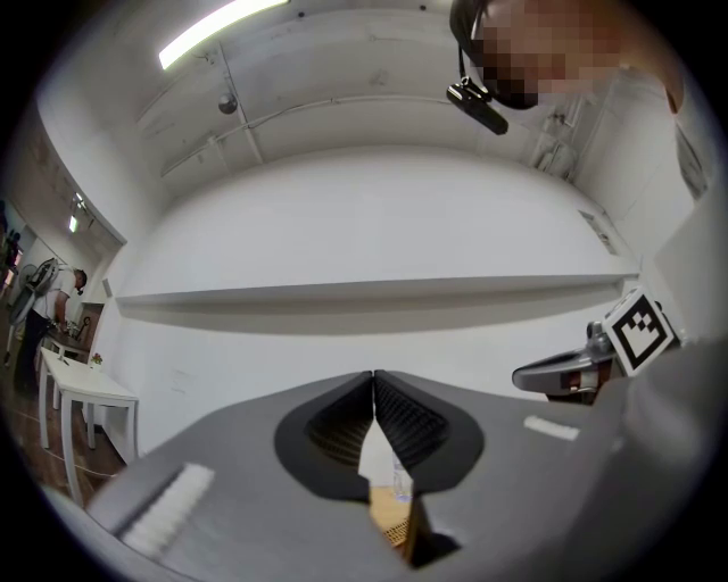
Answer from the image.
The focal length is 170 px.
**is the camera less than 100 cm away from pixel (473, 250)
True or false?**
True

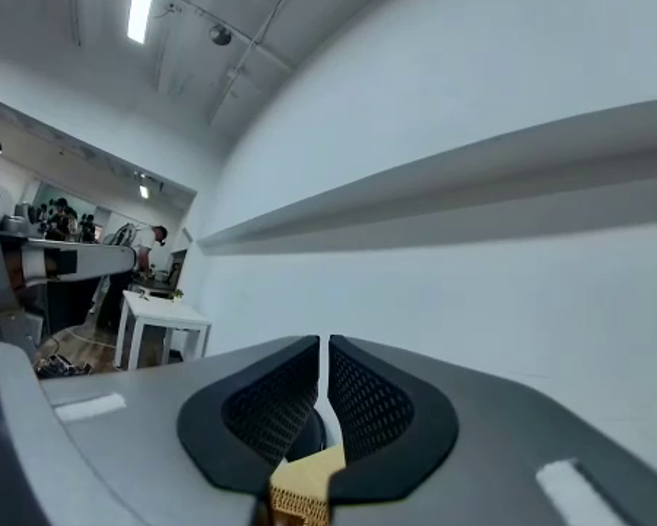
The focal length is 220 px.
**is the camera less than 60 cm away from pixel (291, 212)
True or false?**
False

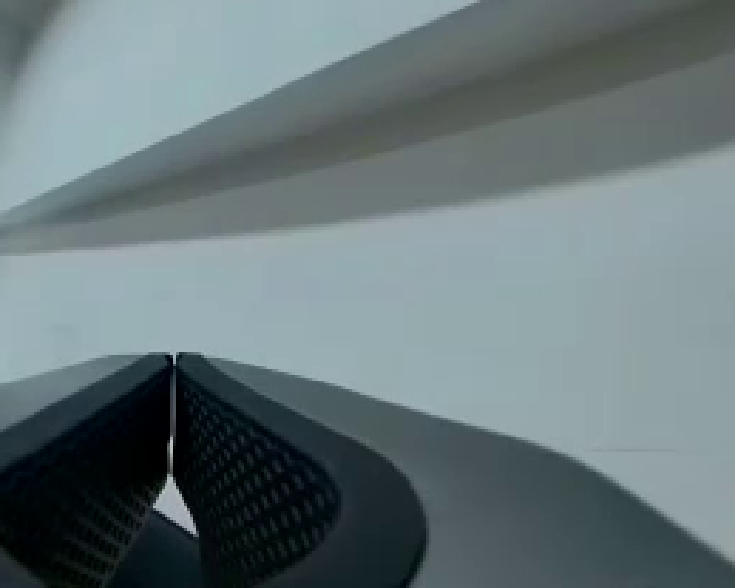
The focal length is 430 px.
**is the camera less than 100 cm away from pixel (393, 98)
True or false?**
True

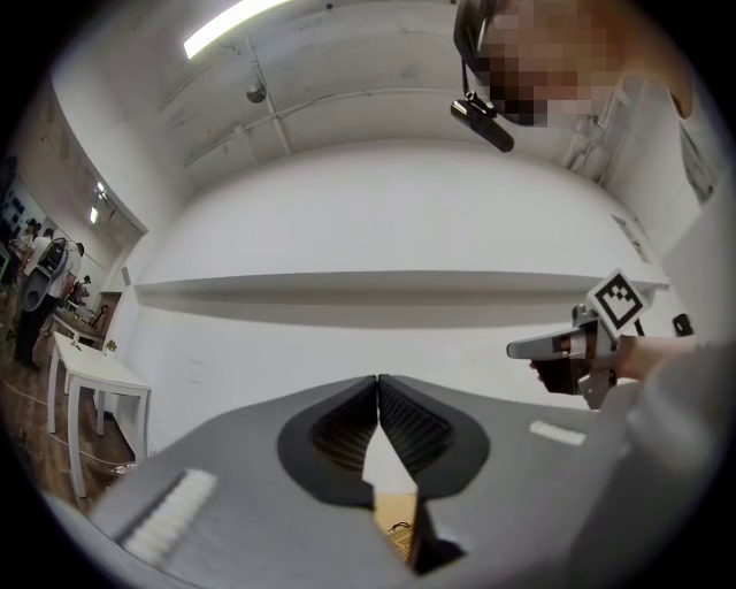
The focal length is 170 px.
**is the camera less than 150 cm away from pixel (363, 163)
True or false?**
True

